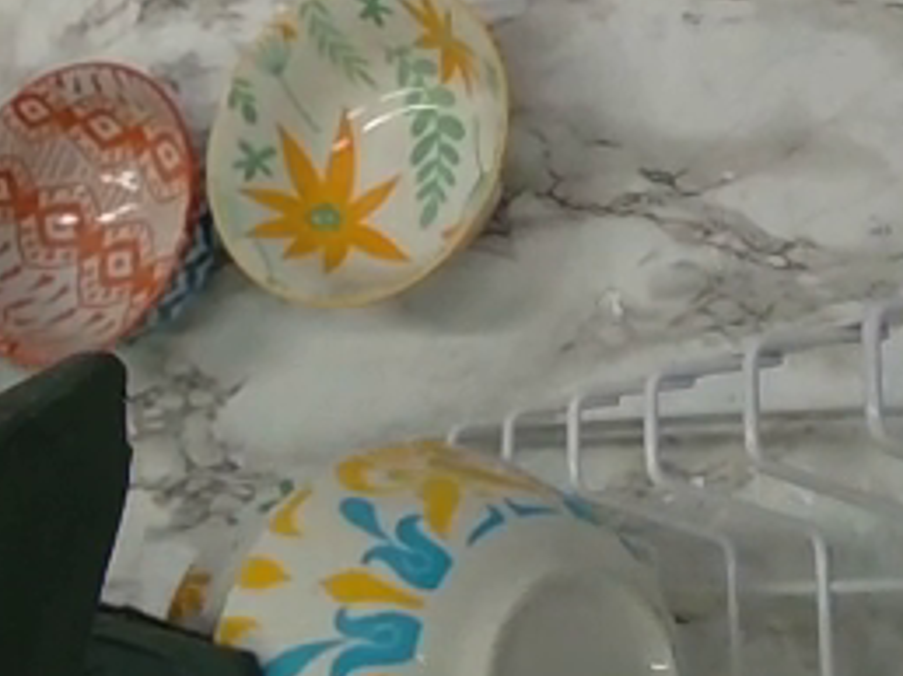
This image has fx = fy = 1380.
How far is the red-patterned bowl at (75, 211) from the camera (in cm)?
52.2
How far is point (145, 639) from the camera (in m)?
0.29
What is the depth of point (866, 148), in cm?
47.1
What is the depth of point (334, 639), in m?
0.28
